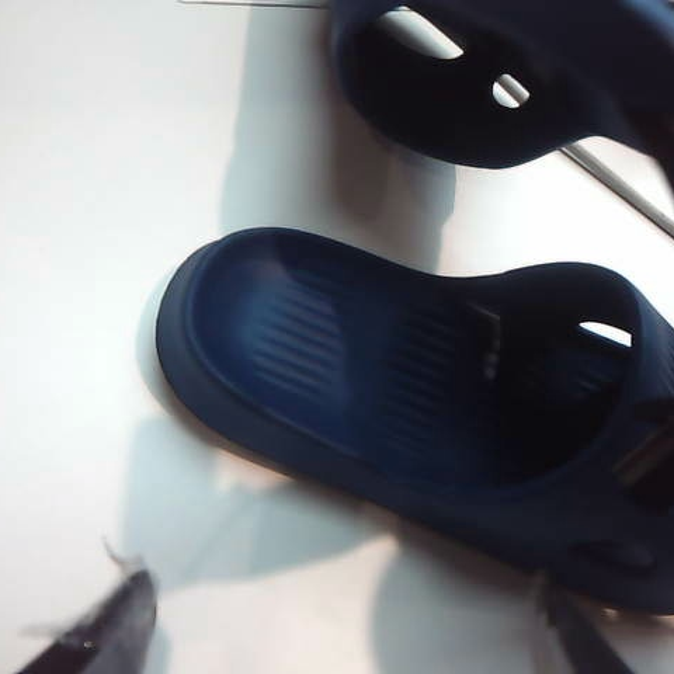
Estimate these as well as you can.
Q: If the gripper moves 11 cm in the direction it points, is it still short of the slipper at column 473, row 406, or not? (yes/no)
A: yes
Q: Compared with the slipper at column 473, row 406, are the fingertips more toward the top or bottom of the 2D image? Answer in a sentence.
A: The fingertips are nearer the bottom of the 2D image than the slipper at column 473, row 406.
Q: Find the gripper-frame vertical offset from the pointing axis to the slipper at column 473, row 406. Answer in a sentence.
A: Move 6.7 cm down.
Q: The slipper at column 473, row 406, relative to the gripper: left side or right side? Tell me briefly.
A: Right for the slipper at column 473, row 406.
